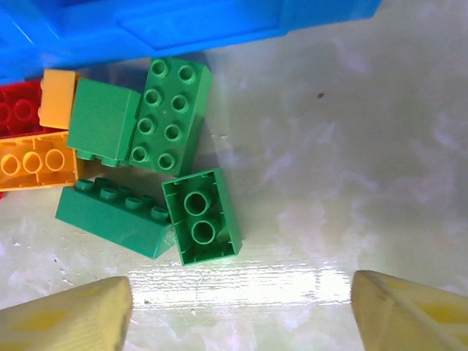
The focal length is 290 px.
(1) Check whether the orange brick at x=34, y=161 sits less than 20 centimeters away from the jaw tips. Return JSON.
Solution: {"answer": true}
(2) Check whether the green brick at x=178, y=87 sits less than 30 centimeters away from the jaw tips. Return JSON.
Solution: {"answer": true}
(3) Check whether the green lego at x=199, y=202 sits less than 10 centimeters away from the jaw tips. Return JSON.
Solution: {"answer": true}
